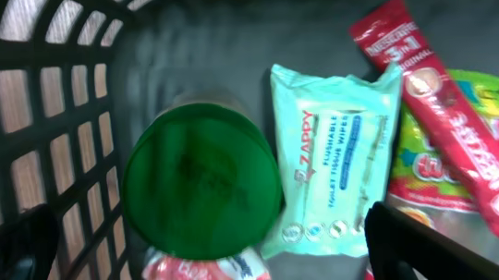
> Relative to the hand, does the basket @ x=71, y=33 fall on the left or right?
Left.
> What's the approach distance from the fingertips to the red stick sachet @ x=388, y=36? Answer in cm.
11.8 centimeters.
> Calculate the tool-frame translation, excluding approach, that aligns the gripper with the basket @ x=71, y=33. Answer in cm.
Left: 6.5 centimeters, then up: 4.5 centimeters.
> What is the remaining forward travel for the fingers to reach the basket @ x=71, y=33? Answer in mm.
69 millimeters.
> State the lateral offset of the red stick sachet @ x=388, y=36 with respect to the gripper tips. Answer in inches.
Right: 4.3 inches.
